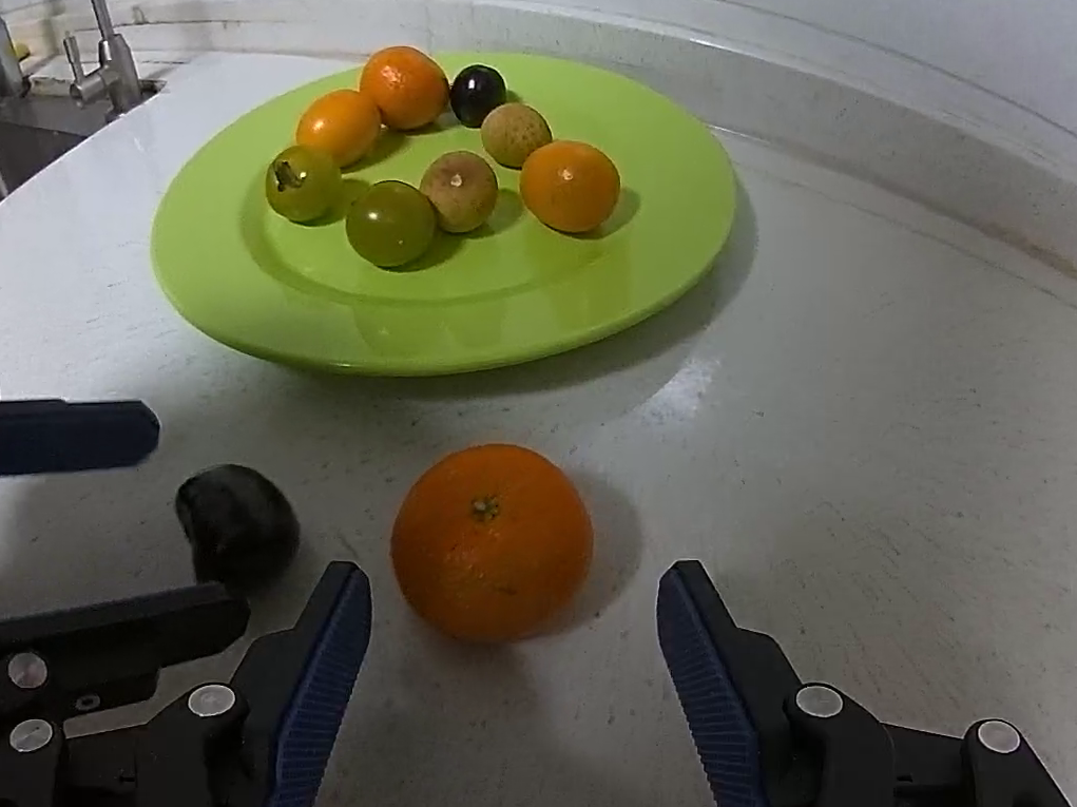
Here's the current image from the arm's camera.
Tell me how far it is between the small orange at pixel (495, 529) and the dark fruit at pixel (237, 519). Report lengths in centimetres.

5.6

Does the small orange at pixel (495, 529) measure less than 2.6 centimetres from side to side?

nope

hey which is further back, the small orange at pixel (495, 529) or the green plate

green plate

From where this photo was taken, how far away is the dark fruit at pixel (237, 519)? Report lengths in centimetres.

12.8

